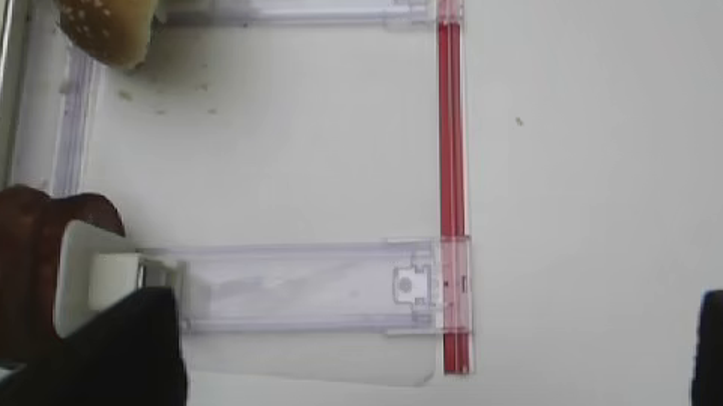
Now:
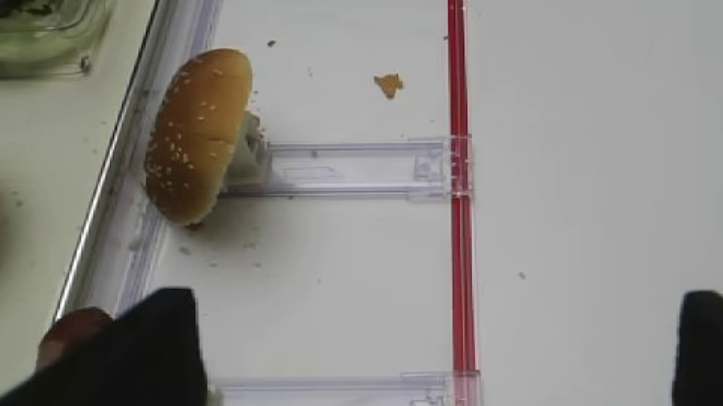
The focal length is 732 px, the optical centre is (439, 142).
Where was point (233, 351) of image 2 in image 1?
[193, 213]
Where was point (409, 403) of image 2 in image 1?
[393, 271]
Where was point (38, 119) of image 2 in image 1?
out of view
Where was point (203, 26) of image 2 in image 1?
out of view
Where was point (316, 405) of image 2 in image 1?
[291, 272]
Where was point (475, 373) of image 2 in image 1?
[465, 238]
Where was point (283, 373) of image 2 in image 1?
[252, 238]
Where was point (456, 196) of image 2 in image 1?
[443, 23]
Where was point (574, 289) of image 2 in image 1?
[580, 137]
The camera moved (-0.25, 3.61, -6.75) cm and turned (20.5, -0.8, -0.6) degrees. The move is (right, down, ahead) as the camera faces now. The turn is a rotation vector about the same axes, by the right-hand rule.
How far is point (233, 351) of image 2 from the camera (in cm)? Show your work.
Same point in image 1: (193, 213)
Lens distortion: small
With the camera's turn undone = (193, 213) rotated by (-20.5, 0.8, 0.6) degrees = (177, 496)
Disparity in y = 496 - 351 = 145 px
Pixels from centre = 496 - 142 = 354 px
Depth = (focal length * move down - pixels from centre * move ahead) / disparity = (732 * 3.61 - 354 * (-6.75)) / 145 = (2642.52 - (-2389.5)) / 145 = 5032.02 / 145 = 34.7 cm
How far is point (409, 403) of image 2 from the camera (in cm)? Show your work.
Same point in image 1: (393, 271)
Lens distortion: small
With the camera's turn undone = (393, 271) rotated by (-20.5, 0.8, 0.6) degrees = (394, 572)
Disparity in y = 572 - 403 = 169 px
Pixels from centre = 572 - 142 = 430 px
Depth = (focal length * move down - pixels from centre * move ahead) / disparity = (732 * 3.61 - 430 * (-6.75)) / 169 = (2642.52 - (-2902.5)) / 169 = 5545.02 / 169 = 32.8 cm
